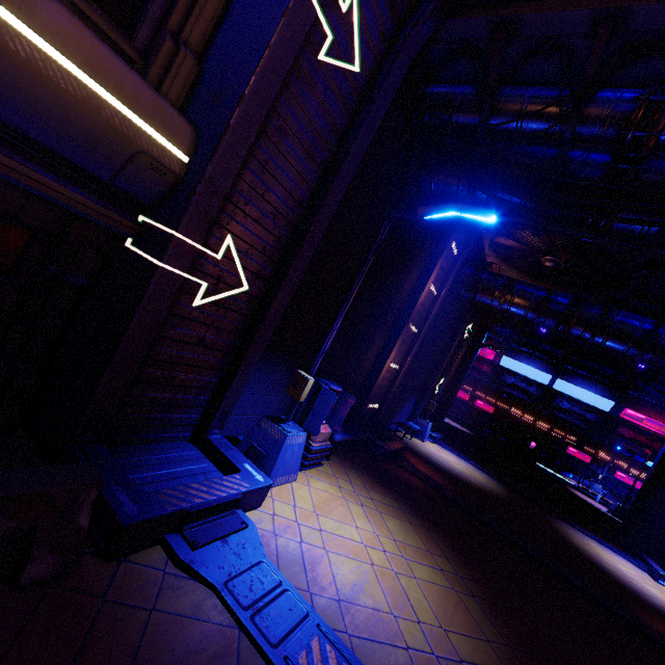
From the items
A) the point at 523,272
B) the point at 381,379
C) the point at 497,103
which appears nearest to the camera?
the point at 497,103

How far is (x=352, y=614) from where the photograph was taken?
429 centimetres

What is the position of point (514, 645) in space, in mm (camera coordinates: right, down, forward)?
(2894, 4972, 5277)

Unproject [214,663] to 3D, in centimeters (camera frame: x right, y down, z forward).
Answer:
(-106, 298, 299)

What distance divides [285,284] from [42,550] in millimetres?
4434

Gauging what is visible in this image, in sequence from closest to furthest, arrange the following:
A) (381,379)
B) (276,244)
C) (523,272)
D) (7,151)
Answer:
(7,151) < (276,244) < (381,379) < (523,272)

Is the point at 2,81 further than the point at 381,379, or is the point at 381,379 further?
the point at 381,379

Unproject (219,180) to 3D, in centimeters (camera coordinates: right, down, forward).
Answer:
(-143, -193, 421)

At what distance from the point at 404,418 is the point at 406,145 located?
1437cm

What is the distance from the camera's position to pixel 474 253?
49.9 ft

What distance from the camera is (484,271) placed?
1521 centimetres

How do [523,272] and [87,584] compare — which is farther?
[523,272]

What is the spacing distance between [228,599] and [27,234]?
16.4ft

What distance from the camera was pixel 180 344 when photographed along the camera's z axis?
196 inches

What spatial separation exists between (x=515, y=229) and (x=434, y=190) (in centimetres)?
331

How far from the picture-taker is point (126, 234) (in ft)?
14.2

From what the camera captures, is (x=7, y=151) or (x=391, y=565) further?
(x=391, y=565)

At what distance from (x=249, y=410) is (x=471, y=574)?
18.6ft

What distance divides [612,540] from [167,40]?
25278mm

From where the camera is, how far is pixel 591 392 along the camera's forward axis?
29797mm

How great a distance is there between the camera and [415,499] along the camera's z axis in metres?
9.17

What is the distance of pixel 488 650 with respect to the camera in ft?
16.0

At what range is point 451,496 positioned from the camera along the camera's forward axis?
10.8 m
